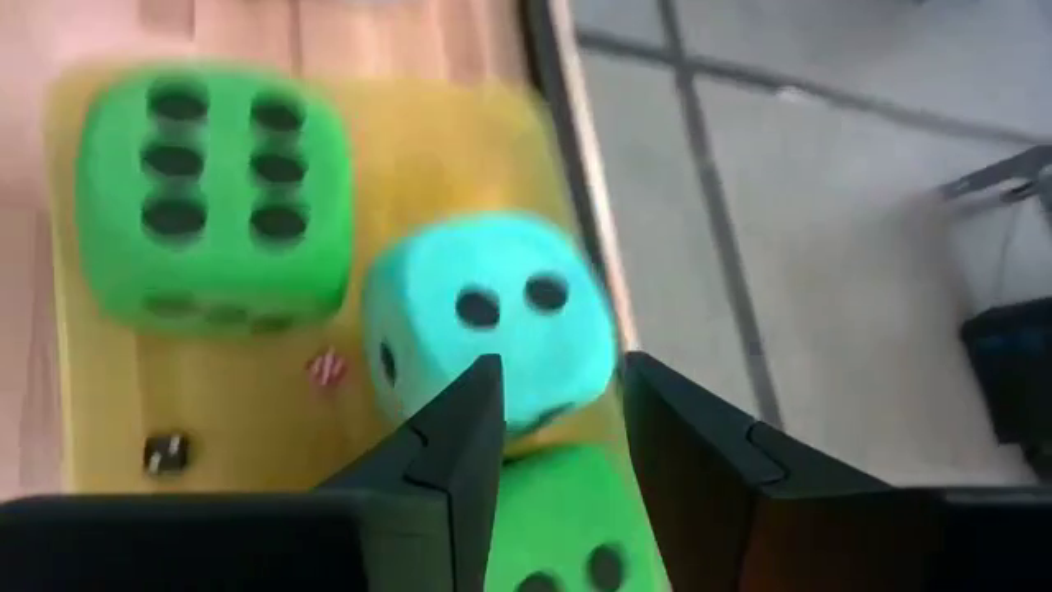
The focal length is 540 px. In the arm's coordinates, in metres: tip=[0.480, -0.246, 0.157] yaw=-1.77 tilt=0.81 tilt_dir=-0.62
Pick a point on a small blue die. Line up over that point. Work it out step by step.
Small blue die: at (484, 286)
Spot straight below the gripper: (408, 448)
Error right in the image: about 0.006 m
Error up in the image: about 0.051 m
Image right, in the arm's axes = (cos(yaw), sin(yaw)) = (cos(-1.77), sin(-1.77)) = (-0.198, -0.980)
Image up, in the arm's axes = (-sin(yaw), cos(yaw)) = (0.980, -0.198)
Move = error right * image right + error up * image up = 0.006 * (-0.198, -0.980) + 0.051 * (0.980, -0.198) = (0.049, -0.016) m
Target = tip + move = (0.480, -0.246) + (0.049, -0.016) = (0.529, -0.262) m
Length of the move = sqrt(0.049^2 + (-0.016)^2) = 0.052 m
Lined up before moving (within 0.02 m)? 0.052 >= 0.02, so no
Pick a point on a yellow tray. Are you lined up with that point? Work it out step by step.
Yellow tray: at (451, 147)
Spot straight below the gripper: (408, 448)
Error right in the image: about 0.010 m
Error up in the image: about 0.164 m
Image right, in the arm's axes = (cos(yaw), sin(yaw)) = (cos(-1.77), sin(-1.77)) = (-0.198, -0.980)
Image up, in the arm's axes = (-sin(yaw), cos(yaw)) = (0.980, -0.198)
Move = error right * image right + error up * image up = 0.010 * (-0.198, -0.980) + 0.164 * (0.980, -0.198) = (0.159, -0.042) m
Target = tip + move = (0.480, -0.246) + (0.159, -0.042) = (0.639, -0.288) m
Length of the move = sqrt(0.159^2 + (-0.042)^2) = 0.164 m
Lined up (within 0.02 m)? 0.164 >= 0.02, so no
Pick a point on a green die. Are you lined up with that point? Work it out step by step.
Green die: at (217, 191)
Spot straight below the gripper: (408, 448)
Error right in the image: about -0.084 m
Error up in the image: about 0.067 m
Image right, in the arm's axes = (cos(yaw), sin(yaw)) = (cos(-1.77), sin(-1.77)) = (-0.198, -0.980)
Image up, in the arm's axes = (-sin(yaw), cos(yaw)) = (0.980, -0.198)
Move = error right * image right + error up * image up = -0.084 * (-0.198, -0.980) + 0.067 * (0.980, -0.198) = (0.082, 0.069) m
Target = tip + move = (0.480, -0.246) + (0.082, 0.069) = (0.562, -0.177) m
Length of the move = sqrt(0.082^2 + 0.069^2) = 0.107 m
Lined up (within 0.02 m)? 0.107 >= 0.02, so no
